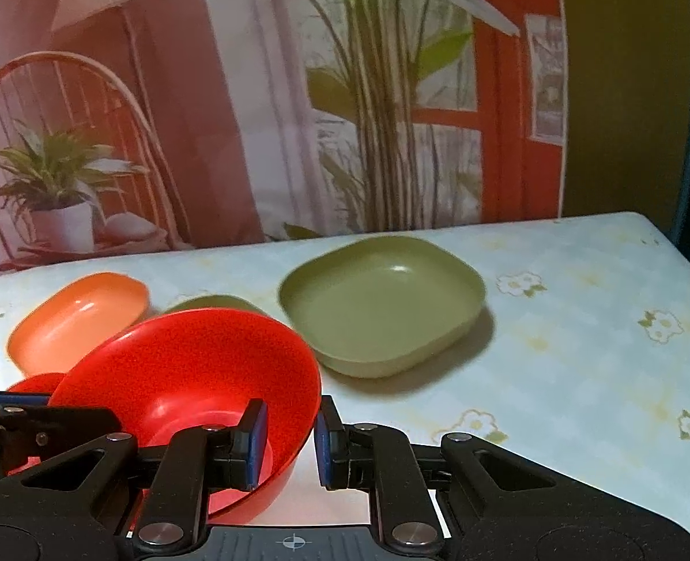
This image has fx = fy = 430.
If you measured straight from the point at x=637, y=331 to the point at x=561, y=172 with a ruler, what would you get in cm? 24.2 cm
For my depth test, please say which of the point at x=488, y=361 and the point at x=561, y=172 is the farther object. The point at x=561, y=172
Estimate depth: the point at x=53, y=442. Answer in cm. 11.2 cm
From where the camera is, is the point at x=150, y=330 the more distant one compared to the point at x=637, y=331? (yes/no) No
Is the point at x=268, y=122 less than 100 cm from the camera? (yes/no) Yes
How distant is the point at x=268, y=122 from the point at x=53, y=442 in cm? 44.4 cm
